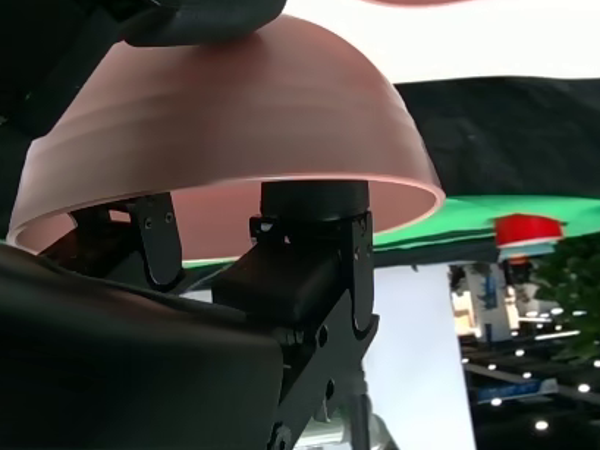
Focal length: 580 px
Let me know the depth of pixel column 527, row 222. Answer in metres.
~0.823 m

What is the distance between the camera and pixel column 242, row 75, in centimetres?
~11.4 cm

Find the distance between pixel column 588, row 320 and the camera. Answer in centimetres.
~357.4 cm

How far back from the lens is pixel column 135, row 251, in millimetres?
~124 mm

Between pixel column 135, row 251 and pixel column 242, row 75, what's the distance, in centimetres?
~4.4 cm

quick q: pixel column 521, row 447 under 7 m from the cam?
yes

